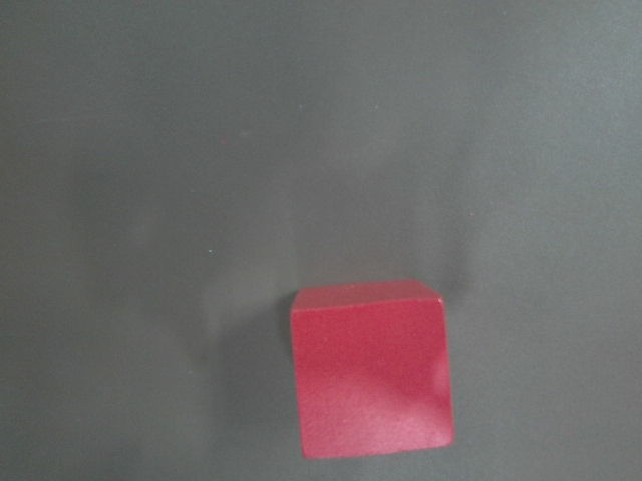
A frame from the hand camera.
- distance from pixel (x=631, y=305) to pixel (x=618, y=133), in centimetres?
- They're about 7.2 cm apart.
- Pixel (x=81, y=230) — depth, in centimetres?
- That's 19.8 cm.
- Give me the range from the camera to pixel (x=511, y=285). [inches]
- The camera is 7.7 in from pixel (x=511, y=285).
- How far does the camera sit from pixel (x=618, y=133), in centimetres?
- Maybe 19.1 cm.
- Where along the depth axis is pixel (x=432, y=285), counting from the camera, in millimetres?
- Pixel (x=432, y=285) sits about 197 mm away.
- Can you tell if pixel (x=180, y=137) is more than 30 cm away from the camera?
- no
